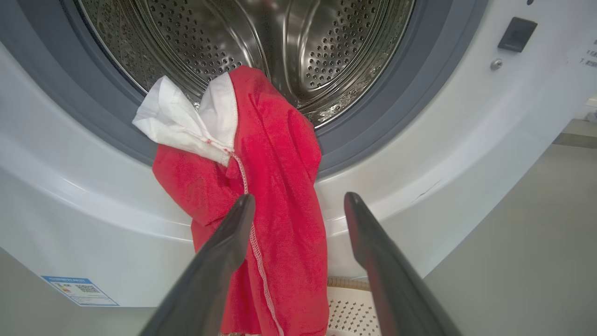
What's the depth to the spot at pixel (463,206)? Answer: 9.8 in
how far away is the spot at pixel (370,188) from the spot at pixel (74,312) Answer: 20.7 in
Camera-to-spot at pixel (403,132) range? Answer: 8.7 in
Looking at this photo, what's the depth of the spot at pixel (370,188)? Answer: 10.5 in
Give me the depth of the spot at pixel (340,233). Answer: 11.5 in
